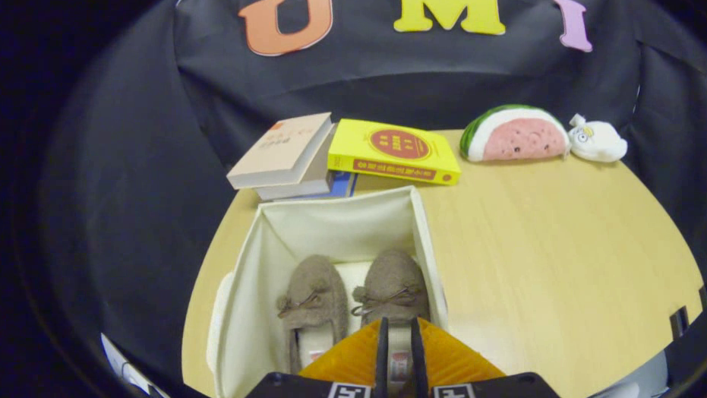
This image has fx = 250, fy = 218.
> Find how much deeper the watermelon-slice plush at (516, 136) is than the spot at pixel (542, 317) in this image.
Approximately 22.3 centimetres.
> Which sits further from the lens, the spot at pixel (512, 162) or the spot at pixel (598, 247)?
It's the spot at pixel (512, 162).
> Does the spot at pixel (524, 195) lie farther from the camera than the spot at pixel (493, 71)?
No.
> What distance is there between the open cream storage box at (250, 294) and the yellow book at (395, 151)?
Approximately 38.8 centimetres.
